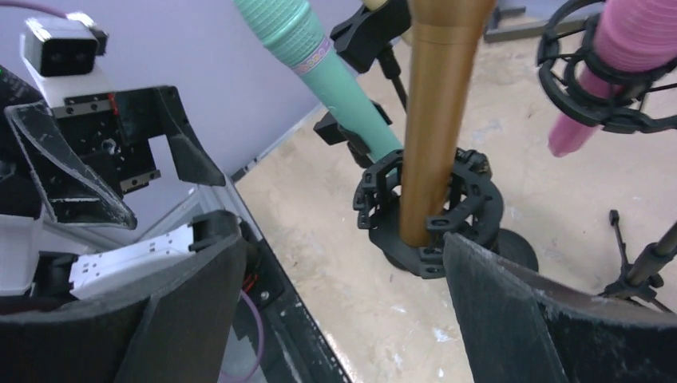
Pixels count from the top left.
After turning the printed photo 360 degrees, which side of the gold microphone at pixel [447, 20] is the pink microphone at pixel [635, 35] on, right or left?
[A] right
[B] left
A
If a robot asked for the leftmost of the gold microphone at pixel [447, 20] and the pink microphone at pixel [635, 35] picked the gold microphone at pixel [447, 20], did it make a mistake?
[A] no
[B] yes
A
